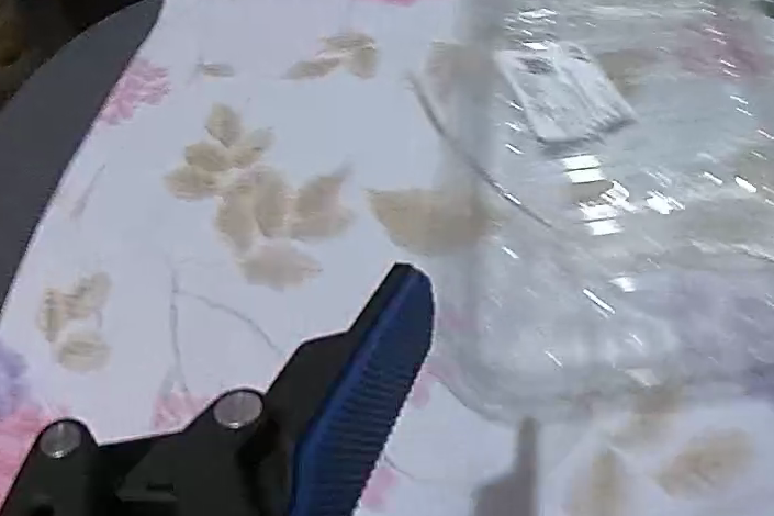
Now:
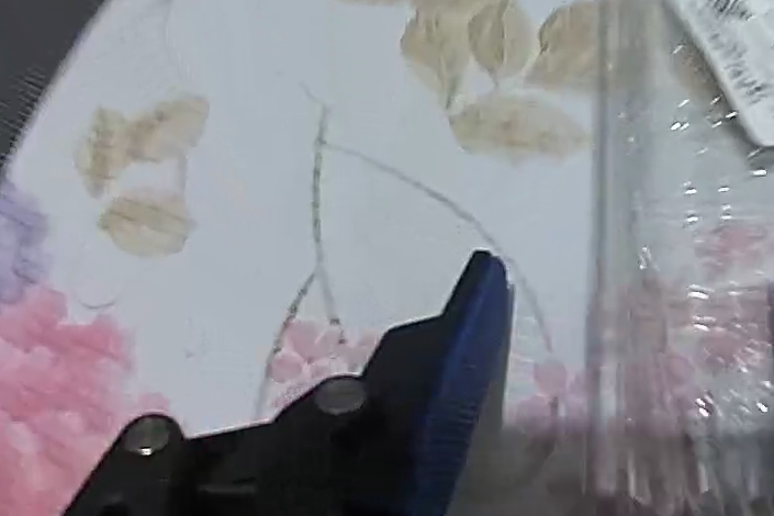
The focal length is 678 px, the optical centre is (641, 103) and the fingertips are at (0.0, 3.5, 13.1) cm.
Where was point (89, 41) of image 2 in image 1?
[35, 246]
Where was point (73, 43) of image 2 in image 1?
[25, 248]
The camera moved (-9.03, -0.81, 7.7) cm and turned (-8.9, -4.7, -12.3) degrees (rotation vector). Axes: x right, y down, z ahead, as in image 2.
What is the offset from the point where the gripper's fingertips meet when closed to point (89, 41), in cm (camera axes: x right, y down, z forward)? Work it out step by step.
In image 1: (35, 246)
Lens distortion: too large to triangulate
Depth: about 14.8 cm
Right of the camera: about -16.1 cm
Down from the camera: about -1.8 cm
From the fingertips = (right, down, depth) - fingertips = (-16.1, -1.8, 14.8) - (0.0, 3.5, 13.1) = (-16.1, -5.3, 1.7) cm
Between the fingers? no
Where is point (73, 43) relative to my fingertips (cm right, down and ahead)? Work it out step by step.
In image 1: (25, 248)
Lens distortion: too large to triangulate
Depth: about 14.6 cm
Right of the camera: about -16.7 cm
Down from the camera: about -1.8 cm
From the fingertips = (right, down, depth) - fingertips = (-16.7, -1.8, 14.6) - (0.0, 3.5, 13.1) = (-16.7, -5.3, 1.5) cm
Between the fingers? no
